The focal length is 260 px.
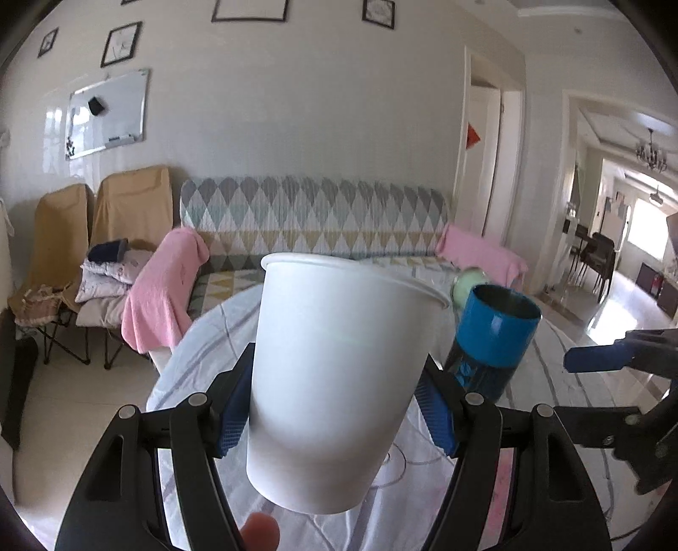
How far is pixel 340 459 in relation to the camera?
0.070 meters

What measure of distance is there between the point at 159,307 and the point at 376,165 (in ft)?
4.578

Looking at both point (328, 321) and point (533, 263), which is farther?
point (533, 263)

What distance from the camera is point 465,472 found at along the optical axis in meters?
0.046

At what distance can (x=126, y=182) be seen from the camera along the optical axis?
98.7cm

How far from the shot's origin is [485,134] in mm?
2131

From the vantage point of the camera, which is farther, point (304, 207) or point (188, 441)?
point (304, 207)

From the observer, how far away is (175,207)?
44.14 inches

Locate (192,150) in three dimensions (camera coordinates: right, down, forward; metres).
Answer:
(-0.739, -0.678, 1.105)

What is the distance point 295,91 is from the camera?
114.4 cm

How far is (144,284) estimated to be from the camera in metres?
0.615

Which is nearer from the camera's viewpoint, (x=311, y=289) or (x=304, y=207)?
(x=311, y=289)

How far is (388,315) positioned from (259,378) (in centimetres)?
4.7

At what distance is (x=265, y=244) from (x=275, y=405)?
3.996ft

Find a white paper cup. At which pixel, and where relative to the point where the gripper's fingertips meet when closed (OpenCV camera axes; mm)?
[339,373], offset (2, -9, -62)

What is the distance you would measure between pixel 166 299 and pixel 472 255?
1483 mm

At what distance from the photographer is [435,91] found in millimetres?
1368

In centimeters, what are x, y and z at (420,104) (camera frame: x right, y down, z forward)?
(58.9, -117.2, 138.7)
